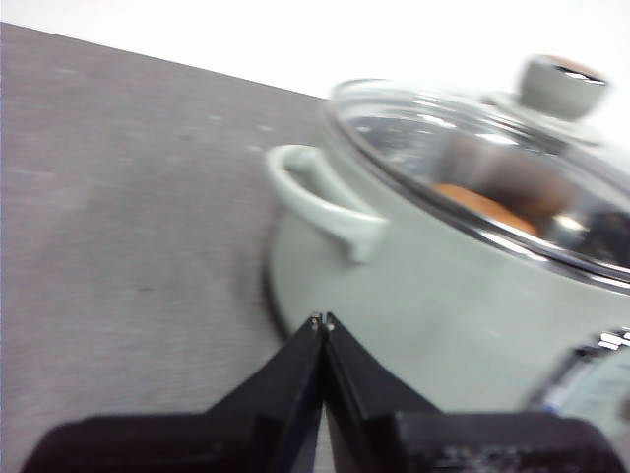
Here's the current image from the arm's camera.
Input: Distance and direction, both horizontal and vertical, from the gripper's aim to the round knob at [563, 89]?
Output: 12.6 cm to the right, 6.2 cm up
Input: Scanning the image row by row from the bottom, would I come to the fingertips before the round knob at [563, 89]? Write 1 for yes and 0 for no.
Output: 1
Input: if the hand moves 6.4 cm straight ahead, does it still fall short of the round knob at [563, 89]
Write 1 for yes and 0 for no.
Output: 1
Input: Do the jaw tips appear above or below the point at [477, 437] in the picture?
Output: above
